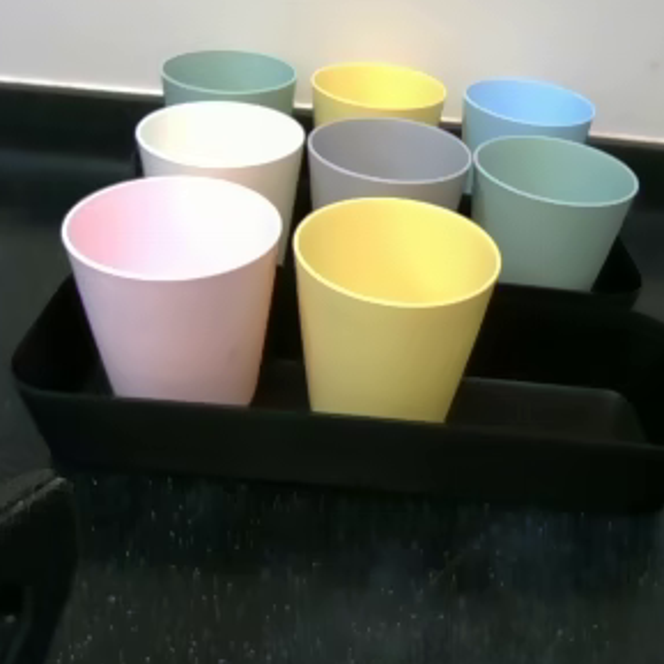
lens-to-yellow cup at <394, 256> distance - 12 inches
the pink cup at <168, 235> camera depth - 12 inches
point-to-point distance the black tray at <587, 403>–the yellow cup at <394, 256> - 5 inches
